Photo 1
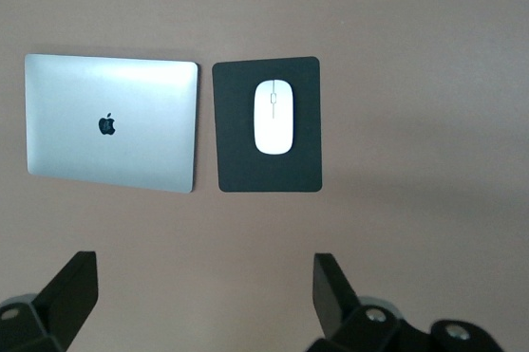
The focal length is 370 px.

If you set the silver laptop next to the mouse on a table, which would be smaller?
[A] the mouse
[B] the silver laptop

A

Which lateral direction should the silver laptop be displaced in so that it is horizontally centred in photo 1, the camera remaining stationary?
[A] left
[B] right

B

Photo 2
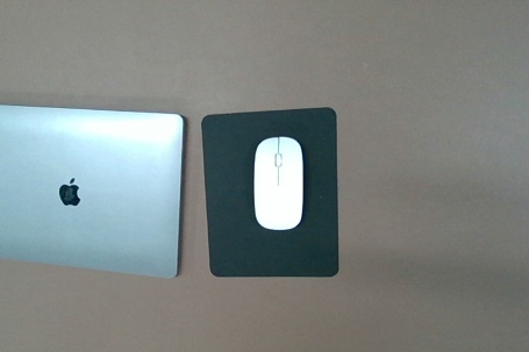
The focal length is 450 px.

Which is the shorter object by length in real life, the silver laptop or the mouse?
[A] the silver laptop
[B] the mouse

B

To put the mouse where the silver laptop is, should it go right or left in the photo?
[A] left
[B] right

A

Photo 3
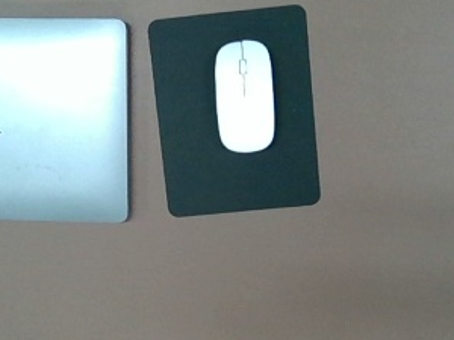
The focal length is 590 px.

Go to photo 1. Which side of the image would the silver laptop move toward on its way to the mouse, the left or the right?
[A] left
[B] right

B

